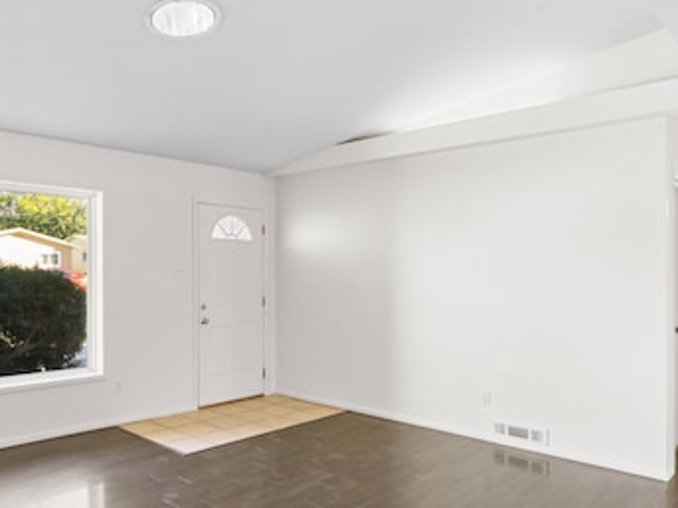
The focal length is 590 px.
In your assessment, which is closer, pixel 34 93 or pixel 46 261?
pixel 34 93

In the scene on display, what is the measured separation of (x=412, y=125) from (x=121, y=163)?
2.53m

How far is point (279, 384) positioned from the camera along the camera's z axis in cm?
644

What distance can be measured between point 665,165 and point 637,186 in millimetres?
200

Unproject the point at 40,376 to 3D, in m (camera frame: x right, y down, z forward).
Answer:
(-2.46, 1.01, 4.53)

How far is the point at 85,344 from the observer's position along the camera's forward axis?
498cm

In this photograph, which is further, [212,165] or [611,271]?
[212,165]

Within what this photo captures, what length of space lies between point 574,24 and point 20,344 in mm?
4664

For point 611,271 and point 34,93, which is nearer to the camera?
point 34,93

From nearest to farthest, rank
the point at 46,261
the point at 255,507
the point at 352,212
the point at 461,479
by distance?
1. the point at 255,507
2. the point at 461,479
3. the point at 46,261
4. the point at 352,212

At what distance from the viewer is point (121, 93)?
12.9 feet

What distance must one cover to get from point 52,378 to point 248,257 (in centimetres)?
237

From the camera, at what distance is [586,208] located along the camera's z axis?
4.53 m

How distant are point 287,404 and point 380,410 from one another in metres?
0.98

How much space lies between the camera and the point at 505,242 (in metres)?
4.90

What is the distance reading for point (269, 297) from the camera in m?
6.40

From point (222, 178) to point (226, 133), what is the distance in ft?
3.23

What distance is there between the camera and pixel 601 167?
4.47 meters

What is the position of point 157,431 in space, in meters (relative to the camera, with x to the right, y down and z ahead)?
(-1.53, 1.50, 4.76)

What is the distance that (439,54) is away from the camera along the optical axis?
396 cm

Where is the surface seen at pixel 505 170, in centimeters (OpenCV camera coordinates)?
(126, -65, 492)

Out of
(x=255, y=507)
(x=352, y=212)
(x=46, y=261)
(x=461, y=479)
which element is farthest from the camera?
(x=352, y=212)

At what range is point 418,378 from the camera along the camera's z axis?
536 cm
